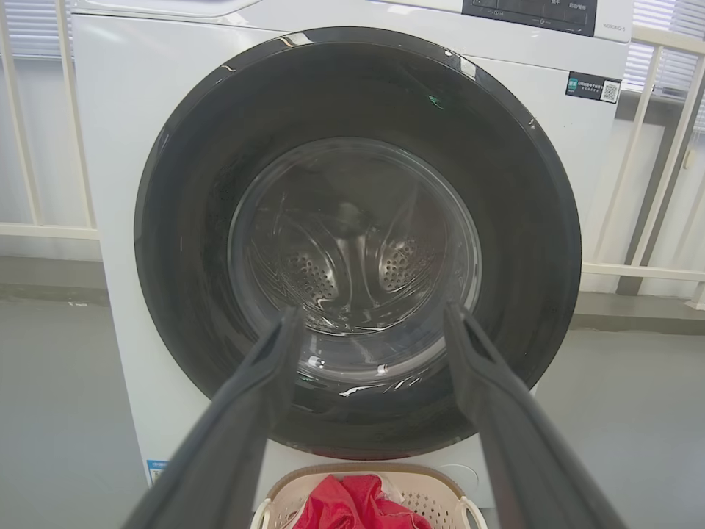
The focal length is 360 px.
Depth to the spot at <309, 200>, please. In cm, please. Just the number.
45.3
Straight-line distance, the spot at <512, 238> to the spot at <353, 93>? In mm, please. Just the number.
244
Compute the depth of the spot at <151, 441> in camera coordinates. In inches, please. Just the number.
21.2
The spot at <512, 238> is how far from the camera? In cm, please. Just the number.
42.3
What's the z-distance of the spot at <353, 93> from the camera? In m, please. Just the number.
0.368
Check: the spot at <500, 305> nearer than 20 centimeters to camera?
No
